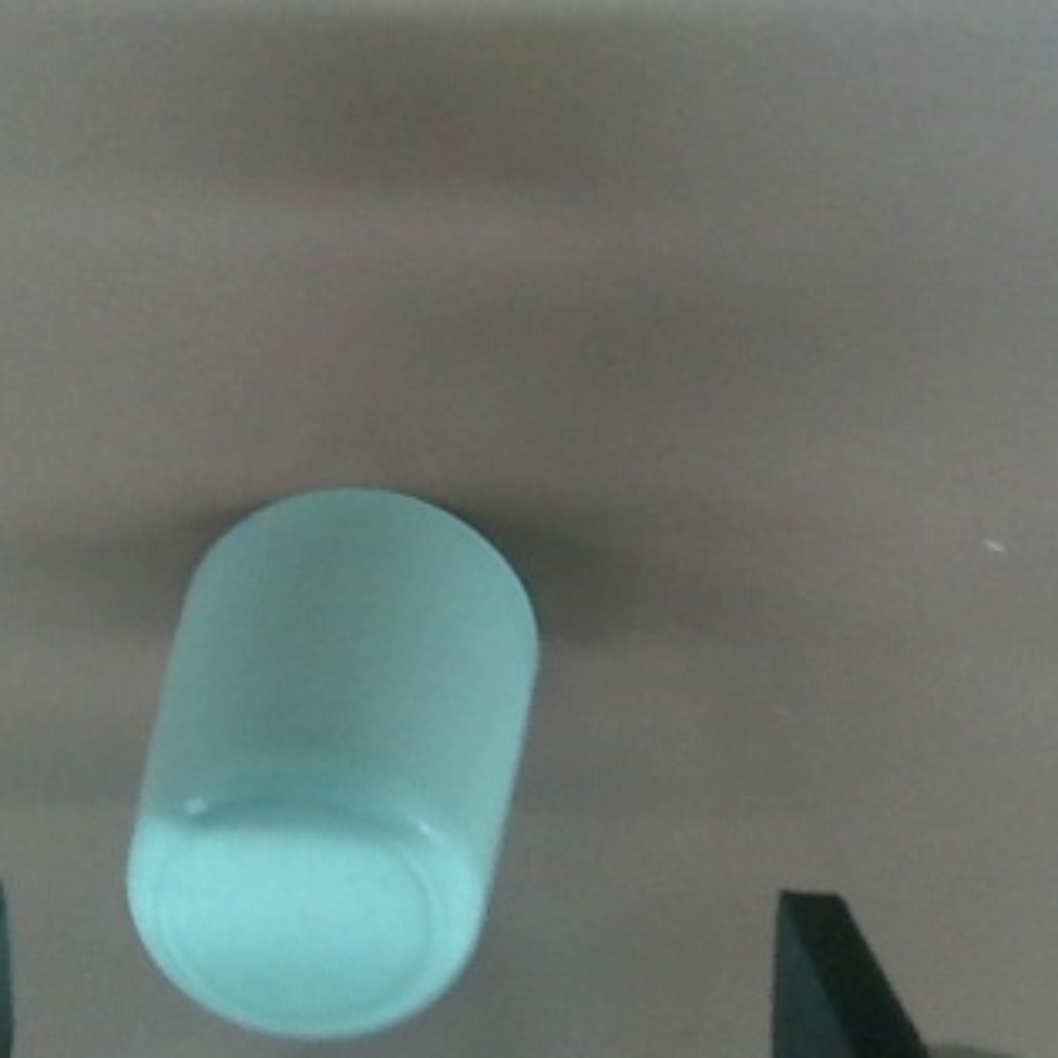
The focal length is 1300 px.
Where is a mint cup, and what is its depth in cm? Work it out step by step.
Position in the image: (354, 653)
Edges: (275, 1033), (390, 495)
Span in pixels = √((390 − 275)² + (1033 − 495)²) = 550 px
Real span ≈ 10.1 cm
Distance from the camera = focal length × real span / span in pixels = 1300 × 10.1 / 550 = 23.9 cm
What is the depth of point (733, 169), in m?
0.24
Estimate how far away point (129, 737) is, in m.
0.29
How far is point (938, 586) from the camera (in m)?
0.27
